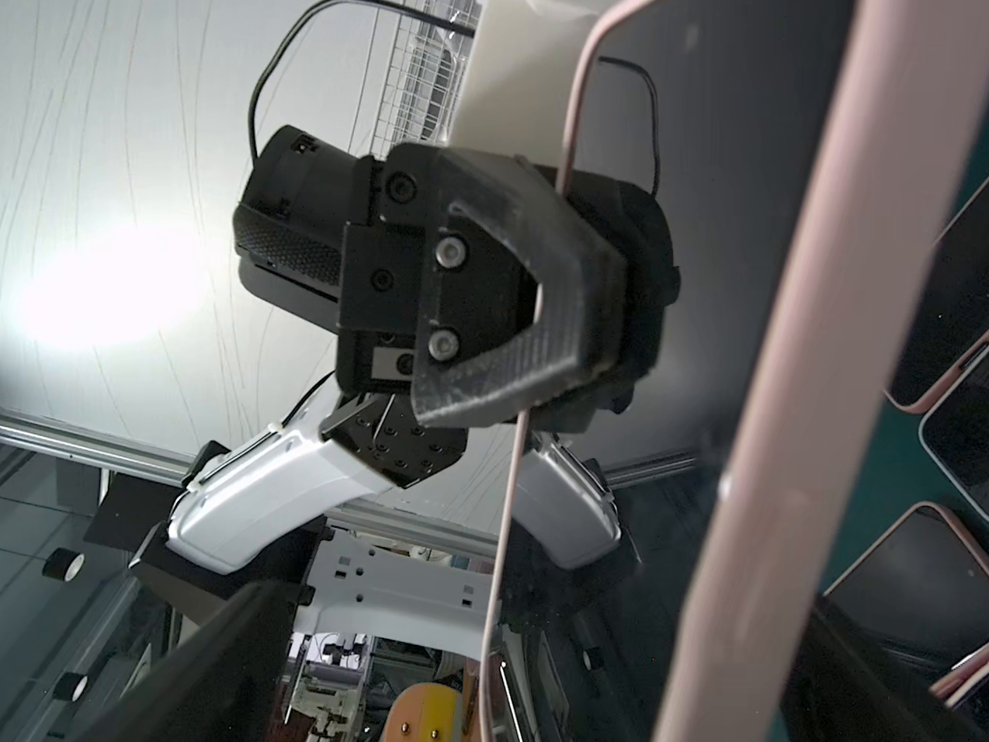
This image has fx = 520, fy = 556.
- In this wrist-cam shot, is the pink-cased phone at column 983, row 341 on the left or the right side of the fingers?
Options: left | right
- right
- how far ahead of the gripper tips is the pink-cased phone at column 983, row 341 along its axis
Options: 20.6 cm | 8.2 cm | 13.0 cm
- 20.6 cm
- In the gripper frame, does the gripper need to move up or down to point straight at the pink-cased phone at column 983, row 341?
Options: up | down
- down
